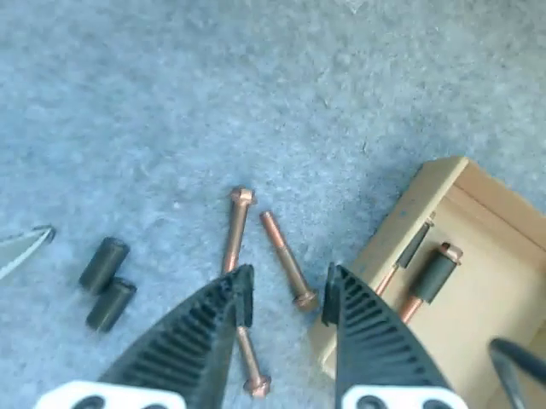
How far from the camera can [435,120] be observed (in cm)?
27.7

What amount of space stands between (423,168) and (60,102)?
9.90 inches

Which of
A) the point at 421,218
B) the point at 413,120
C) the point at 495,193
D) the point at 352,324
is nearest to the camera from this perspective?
the point at 352,324

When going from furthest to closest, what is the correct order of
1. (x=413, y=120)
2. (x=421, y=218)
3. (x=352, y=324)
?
1. (x=413, y=120)
2. (x=421, y=218)
3. (x=352, y=324)

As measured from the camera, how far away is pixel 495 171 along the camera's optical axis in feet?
0.923

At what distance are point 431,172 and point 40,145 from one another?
0.259m

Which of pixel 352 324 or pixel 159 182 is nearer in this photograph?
pixel 352 324

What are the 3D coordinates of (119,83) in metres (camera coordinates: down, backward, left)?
(-0.081, -0.259, 0.110)

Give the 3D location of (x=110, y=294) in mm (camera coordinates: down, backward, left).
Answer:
(59, -253, 113)

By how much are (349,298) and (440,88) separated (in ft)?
0.723

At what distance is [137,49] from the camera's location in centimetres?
25.9

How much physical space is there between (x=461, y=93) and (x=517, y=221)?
0.321 feet

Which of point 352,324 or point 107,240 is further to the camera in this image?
point 107,240

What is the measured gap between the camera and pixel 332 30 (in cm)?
26.9

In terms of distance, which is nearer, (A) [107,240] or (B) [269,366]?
(A) [107,240]

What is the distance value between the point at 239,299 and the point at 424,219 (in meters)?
0.148

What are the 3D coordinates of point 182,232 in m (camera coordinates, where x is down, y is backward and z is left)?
(0.019, -0.267, 0.070)

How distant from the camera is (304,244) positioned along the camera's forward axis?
0.273 meters

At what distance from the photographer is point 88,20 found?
0.841 ft

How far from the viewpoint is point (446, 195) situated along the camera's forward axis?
27.6 cm

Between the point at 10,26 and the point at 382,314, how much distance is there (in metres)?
0.296

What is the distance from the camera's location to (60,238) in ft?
0.855

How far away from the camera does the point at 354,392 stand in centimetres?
7.5
